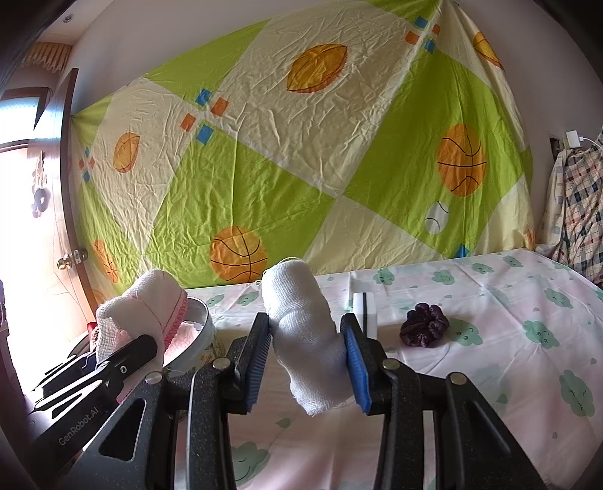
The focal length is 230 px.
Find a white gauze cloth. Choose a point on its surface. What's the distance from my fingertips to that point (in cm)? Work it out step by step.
Where the fingertips would meet: pixel (306, 323), depth ≈ 12.9 cm
White gauze cloth: pixel (308, 344), depth ≈ 10.1 cm
Ahead = object depth - fingertip depth = 10.1 - 12.9 = -2.8 cm
Right of the fingertips ≈ 0.1 cm
Down from the fingertips ≈ 0.3 cm
Total distance = √(ahead² + right² + down²) = √((-2.8)² + 0.1² + 0.3²) = 2.8 cm
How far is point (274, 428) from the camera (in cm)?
17.0
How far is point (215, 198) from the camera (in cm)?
48.0
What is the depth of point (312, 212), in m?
0.470
